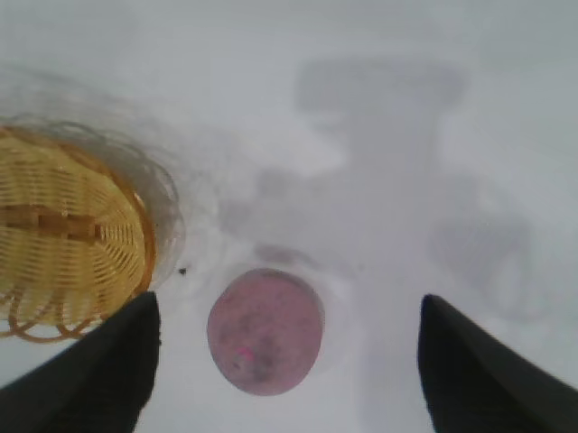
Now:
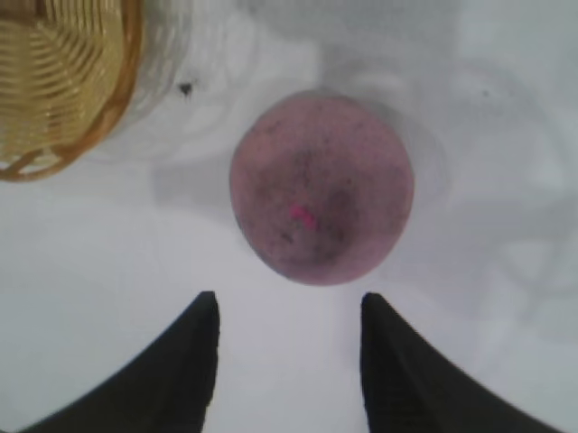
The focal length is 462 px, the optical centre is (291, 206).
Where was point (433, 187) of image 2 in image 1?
[339, 327]
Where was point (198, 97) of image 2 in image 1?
[190, 276]
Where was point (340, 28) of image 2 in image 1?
[272, 234]
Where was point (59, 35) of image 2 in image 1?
[108, 248]
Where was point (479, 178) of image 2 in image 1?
[365, 320]
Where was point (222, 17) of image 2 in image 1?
[204, 230]
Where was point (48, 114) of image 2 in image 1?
[98, 294]
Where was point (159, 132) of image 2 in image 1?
[165, 298]
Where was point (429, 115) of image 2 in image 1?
[329, 282]
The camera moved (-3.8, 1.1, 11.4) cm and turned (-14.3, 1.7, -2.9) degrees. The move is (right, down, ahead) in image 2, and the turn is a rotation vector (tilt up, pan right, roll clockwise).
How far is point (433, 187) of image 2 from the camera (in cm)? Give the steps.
Same point in image 1: (339, 327)
Lens distortion: small
Corrected for the turn = (339, 327) rotated by (14.3, -1.7, 2.9) degrees = (321, 211)
Parallax in x = 321 - 433 = -112 px
Pixels from centre = 321 - 291 = 30 px
Depth = (focal length × move right - pixels from centre × move ahead) / parallax = (462 × (-3.8) - 30 × 11.4) / (-112) = (-1755.6 - 342) / (-112) = -2097.6 / (-112) = 18.7 cm
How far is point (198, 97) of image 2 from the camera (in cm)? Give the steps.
Same point in image 1: (190, 276)
Lens distortion: small
Corrected for the turn = (190, 276) rotated by (14.3, -1.7, 2.9) degrees = (176, 155)
Parallax in y = 155 - 97 = 58 px
Pixels from centre = 155 - 206 = -51 px
Depth = (focal length × move down - pixels from centre × move ahead) / parallax = (462 × 1.1 - (-51) × 11.4) / 58 = (508.2 - (-581.4)) / 58 = 1089.6 / 58 = 18.8 cm
